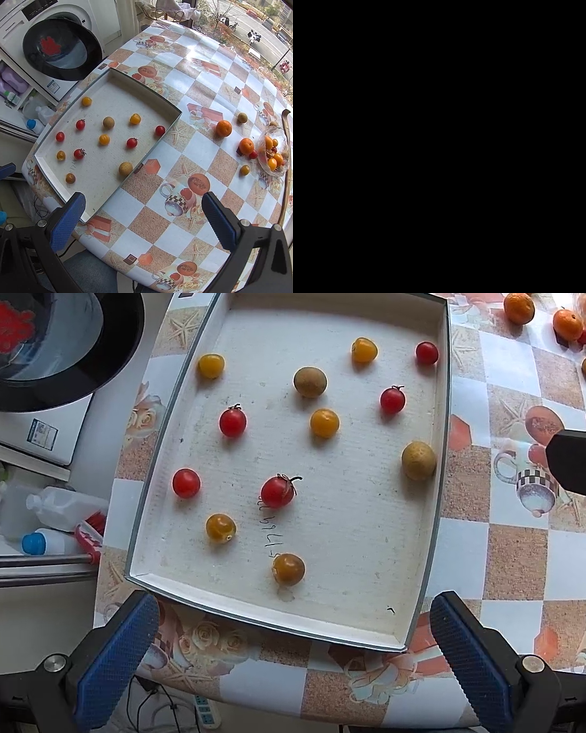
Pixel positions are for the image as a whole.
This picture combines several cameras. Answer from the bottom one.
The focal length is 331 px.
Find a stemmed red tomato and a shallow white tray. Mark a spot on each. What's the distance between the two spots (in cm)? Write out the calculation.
Stemmed red tomato: at (278, 491), depth ≈ 22.8 cm
Shallow white tray: at (443, 411), depth ≈ 21.9 cm
Difference in the image plane ≈ 13.5 cm
Depth difference = 22.8 - 21.9 = 0.9 cm
Straight-line distance = sqrt(difference in the image plane^2 + depth difference^2) = sqrt(13.5^2 + 0.9^2) = 13.5 cm
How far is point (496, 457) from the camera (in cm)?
23.8
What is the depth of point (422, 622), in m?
0.224
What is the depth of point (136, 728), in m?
0.723
